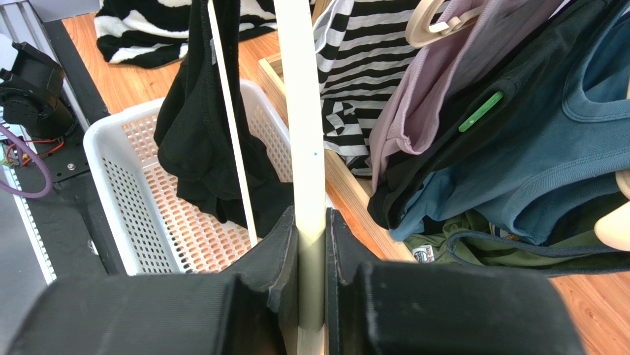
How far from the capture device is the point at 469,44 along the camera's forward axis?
0.259 meters

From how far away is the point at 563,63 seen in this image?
326mm

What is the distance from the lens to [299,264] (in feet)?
0.367

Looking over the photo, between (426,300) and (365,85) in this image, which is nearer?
(426,300)

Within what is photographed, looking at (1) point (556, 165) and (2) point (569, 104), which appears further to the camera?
(2) point (569, 104)

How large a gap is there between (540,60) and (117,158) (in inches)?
20.18

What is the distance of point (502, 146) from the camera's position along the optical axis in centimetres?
38.0

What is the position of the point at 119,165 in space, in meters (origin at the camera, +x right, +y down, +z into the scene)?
(-0.284, -0.016, 0.467)

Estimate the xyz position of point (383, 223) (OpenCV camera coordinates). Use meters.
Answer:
(0.114, 0.074, 0.501)

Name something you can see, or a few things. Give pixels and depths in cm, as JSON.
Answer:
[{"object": "basket", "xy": [110, 173], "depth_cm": 43.2}]

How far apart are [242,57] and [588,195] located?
62.0 centimetres

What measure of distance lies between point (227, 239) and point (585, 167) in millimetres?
445

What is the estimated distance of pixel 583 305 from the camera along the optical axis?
58.0 centimetres

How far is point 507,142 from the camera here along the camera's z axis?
0.374 m

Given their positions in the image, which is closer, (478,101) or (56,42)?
(478,101)

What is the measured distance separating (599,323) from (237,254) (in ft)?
2.153

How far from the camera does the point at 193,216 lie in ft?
1.668

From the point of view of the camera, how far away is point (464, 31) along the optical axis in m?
0.261
